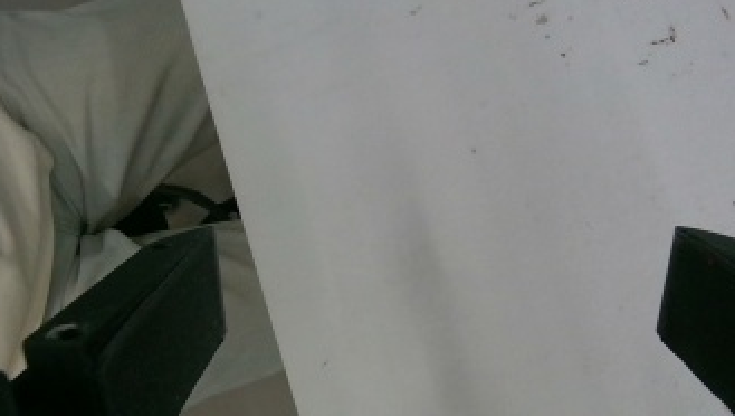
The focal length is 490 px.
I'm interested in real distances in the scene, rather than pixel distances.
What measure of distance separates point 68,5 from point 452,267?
3.816ft

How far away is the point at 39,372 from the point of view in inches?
2.36

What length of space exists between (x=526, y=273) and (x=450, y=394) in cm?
7.0

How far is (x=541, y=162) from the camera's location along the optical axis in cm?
24.4

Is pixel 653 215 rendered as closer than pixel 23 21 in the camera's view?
Yes

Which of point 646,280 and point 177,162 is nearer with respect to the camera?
point 646,280

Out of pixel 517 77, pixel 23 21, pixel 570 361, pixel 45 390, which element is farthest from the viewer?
pixel 23 21

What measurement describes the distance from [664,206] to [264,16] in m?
0.234

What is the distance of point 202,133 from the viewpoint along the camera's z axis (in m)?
0.472

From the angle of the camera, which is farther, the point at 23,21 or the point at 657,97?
the point at 23,21

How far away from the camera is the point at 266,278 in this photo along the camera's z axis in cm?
25.1

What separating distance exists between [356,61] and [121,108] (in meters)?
0.264

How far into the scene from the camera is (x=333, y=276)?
0.247 metres

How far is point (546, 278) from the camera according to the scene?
235mm

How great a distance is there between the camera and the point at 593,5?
25.5cm

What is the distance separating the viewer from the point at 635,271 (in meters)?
0.230

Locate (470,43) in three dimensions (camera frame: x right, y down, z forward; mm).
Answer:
(55, -88, 259)

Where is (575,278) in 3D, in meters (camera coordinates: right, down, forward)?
(0.103, 0.035, 0.233)

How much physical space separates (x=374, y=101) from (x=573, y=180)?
11.1 centimetres

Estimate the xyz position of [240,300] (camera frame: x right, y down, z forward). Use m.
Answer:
(-0.098, 0.072, 0.380)

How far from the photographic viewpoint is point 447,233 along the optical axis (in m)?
0.244

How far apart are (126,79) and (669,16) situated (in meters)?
0.405

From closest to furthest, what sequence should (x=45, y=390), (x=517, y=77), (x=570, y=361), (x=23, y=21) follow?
(x=45, y=390) < (x=570, y=361) < (x=517, y=77) < (x=23, y=21)
